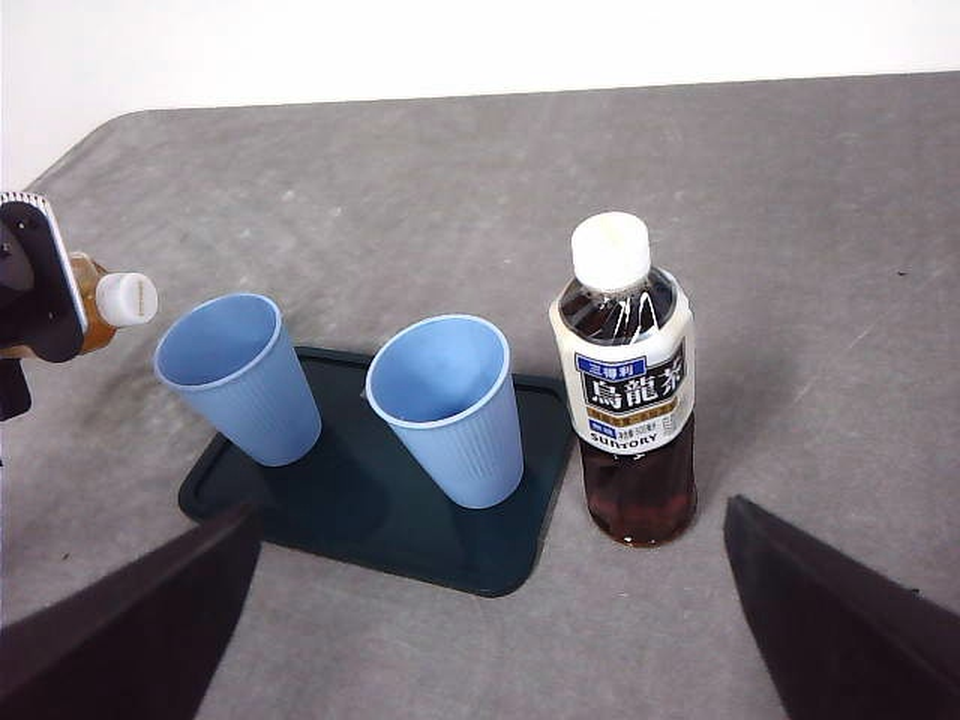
**Question:** The bottle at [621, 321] doesn't move, so does the tray at [357, 503] have to travel farther from the camera or closer to the camera to get to it?
[A] farther [B] closer
**Answer:** B

**Question:** In image coordinates, is the tray at [357, 503] located right or left of the white cap at [611, 243]?
[A] left [B] right
**Answer:** A

**Question:** Which way — left or right — should the gripper slide to line up with the bottle?
[A] right [B] left
**Answer:** A

**Question:** up or down in the image to move the gripper toward the white cap at [611, 243]?
[A] up [B] down
**Answer:** A

**Question:** Take the tray at [357, 503] as the reference point: in the frame, is the white cap at [611, 243] up or down from it?
[A] up [B] down
**Answer:** A

**Question:** Image-space vertical direction needed to move the bottle onto the tray at [357, 503]: up or down?
[A] down [B] up
**Answer:** A

**Question:** Moving the tray at [357, 503] so it sits at the white cap at [611, 243]: farther from the camera, or closer to the camera?
[A] farther [B] closer
**Answer:** B

